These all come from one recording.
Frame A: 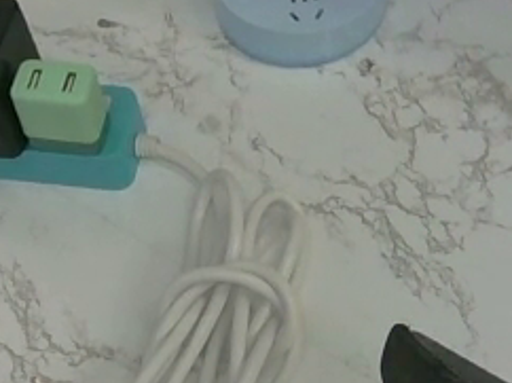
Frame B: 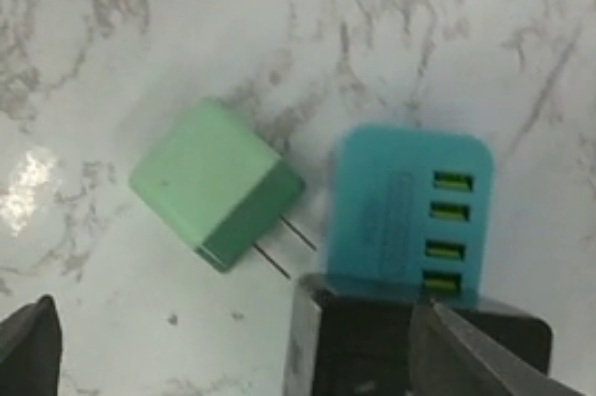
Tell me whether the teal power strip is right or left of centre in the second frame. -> right
